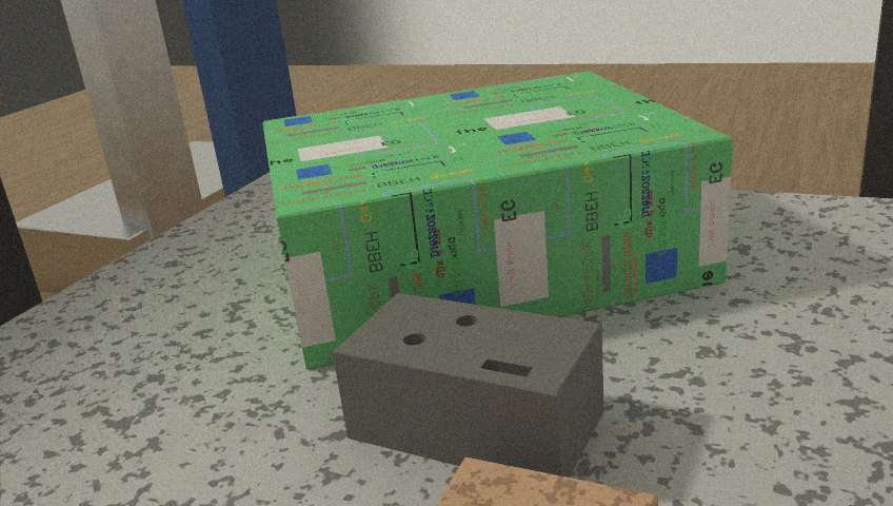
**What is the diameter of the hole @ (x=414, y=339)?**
roughly 0.7 centimeters

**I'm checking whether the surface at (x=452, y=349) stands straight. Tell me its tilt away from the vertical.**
roughly 90 degrees

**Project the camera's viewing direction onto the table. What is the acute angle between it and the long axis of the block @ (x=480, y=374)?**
roughly 61 degrees

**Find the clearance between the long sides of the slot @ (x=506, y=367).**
roughly 0.5 centimeters

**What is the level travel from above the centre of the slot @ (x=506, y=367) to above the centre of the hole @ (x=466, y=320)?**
roughly 3.0 centimeters

